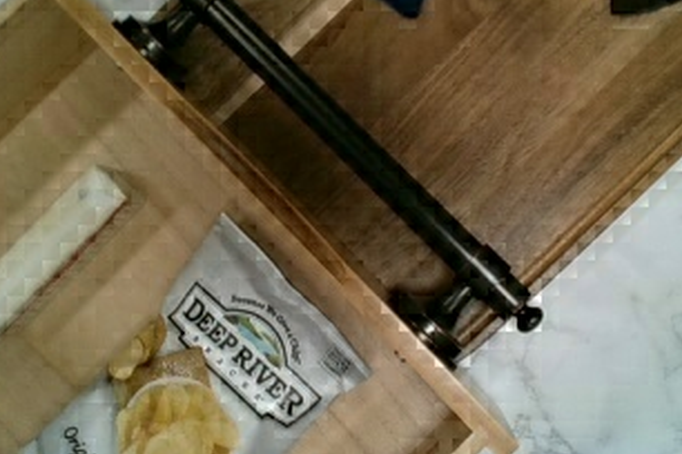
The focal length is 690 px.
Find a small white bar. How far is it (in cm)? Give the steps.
Location: (41, 250)
Edges: (25, 234), (60, 268)
Size in the image = sqrt((60 - 25)**2 + (268 - 234)**2) = 49 px
Actual size ~ 2.8 cm
Depth = focal length * actual size / size in the image = 690 * 2.8 / 49 = 39.4 cm
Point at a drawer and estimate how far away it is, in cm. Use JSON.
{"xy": [23, 145], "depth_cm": 44.5}
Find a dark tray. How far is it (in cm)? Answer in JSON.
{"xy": [569, 112], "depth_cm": 44.4}
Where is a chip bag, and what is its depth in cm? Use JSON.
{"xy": [244, 352], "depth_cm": 39.3}
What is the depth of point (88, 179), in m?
0.414
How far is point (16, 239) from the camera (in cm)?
43.9
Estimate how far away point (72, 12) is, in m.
0.371
